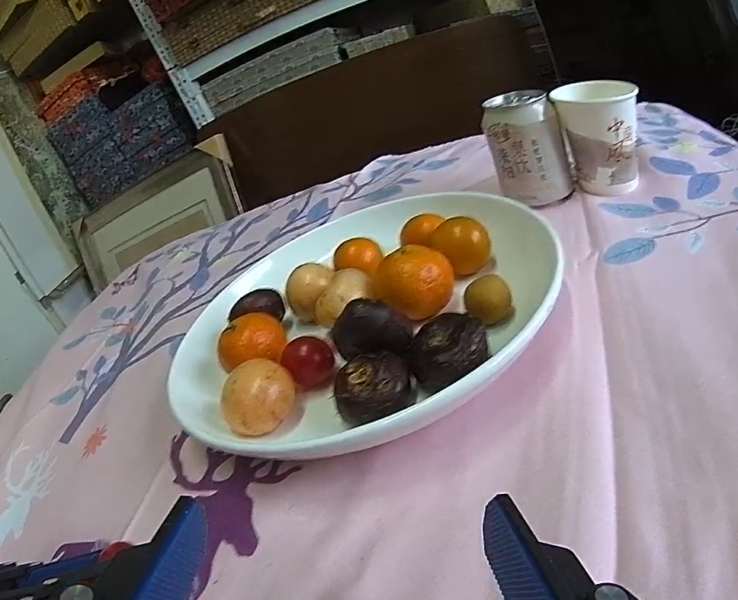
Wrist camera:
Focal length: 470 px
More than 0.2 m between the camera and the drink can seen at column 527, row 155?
yes
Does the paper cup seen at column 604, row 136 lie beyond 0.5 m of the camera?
no
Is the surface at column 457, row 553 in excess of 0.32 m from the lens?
no
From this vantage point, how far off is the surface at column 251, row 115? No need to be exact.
The depth is 1.17 m.
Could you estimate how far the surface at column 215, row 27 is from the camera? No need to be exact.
The surface at column 215, row 27 sits about 1.04 m away.
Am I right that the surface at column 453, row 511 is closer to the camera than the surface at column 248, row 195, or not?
yes
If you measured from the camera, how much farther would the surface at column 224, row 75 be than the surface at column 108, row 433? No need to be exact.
My estimate is 0.85 m.
